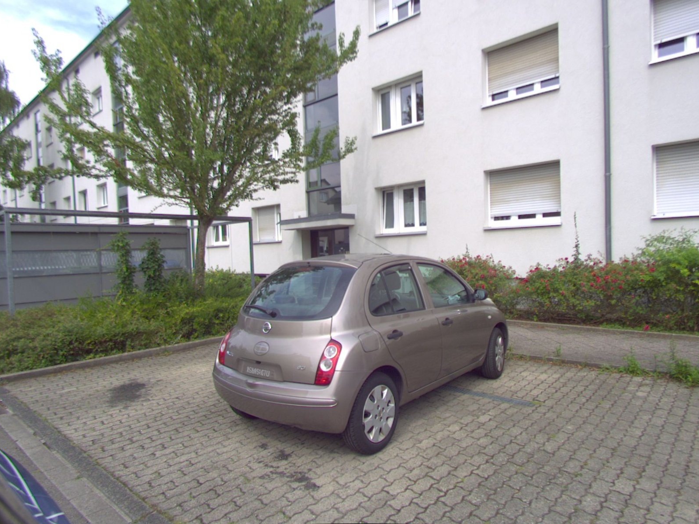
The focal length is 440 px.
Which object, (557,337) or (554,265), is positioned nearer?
(557,337)

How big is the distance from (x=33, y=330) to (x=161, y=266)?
93.0 inches

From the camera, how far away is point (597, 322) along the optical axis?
7.66 m

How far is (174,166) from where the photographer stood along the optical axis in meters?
7.92

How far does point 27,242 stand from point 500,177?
10.6 meters

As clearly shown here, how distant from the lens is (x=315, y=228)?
1367 centimetres

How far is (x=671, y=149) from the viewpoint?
26.1 feet

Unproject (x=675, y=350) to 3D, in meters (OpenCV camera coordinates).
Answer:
(4.28, 1.13, 5.57)

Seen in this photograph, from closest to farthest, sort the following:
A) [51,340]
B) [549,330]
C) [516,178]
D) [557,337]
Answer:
[51,340], [557,337], [549,330], [516,178]

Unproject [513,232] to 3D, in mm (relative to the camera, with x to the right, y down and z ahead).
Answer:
(3737, -663, 9806)

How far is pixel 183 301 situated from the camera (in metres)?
8.48

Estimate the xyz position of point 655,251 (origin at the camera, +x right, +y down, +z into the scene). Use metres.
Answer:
(4.86, -0.17, 6.73)

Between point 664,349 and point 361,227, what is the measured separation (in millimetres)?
8431

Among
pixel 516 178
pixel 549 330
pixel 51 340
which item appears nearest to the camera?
pixel 51 340

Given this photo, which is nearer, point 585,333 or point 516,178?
point 585,333

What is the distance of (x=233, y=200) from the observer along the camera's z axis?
860 centimetres

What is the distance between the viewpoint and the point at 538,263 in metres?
9.45

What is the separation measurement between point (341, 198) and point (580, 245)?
9.96 metres

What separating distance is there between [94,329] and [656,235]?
9812 millimetres

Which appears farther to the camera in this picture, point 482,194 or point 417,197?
point 417,197

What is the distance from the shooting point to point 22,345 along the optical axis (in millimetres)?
6150

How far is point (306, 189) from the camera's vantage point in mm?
14583

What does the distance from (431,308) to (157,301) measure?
599cm
